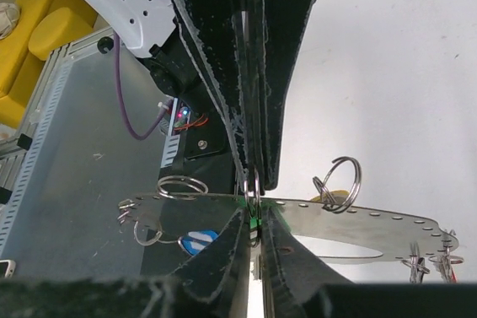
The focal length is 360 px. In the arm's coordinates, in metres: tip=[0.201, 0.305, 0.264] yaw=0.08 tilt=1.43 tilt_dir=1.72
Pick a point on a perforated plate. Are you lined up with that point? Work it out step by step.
Perforated plate: pixel (380, 230)
Going straight down, the gripper lands at: (369, 310)
Error right in the image ≈ 0.045 m
Error up in the image ≈ -0.005 m (as if seen from straight overhead; perspective puts the point's pixel above the landing spot)
Image right, in the arm's axes = (cos(yaw), sin(yaw)) = (cos(0.08), sin(0.08)) = (0.997, 0.080)
Image up, in the arm's axes = (-sin(yaw), cos(yaw)) = (-0.080, 0.997)
Move = error right × image right + error up × image up = 0.045 × (0.997, 0.080) + (-0.005) × (-0.080, 0.997) = (0.045, -0.001) m
Goal = tip + move = (0.201, 0.305) + (0.045, -0.001) = (0.246, 0.304) m
Length of the move = √(0.045² + (-0.001)²) = 0.045 m
Lined up (within 0.02 m)? 0.045 ≥ 0.02, so no
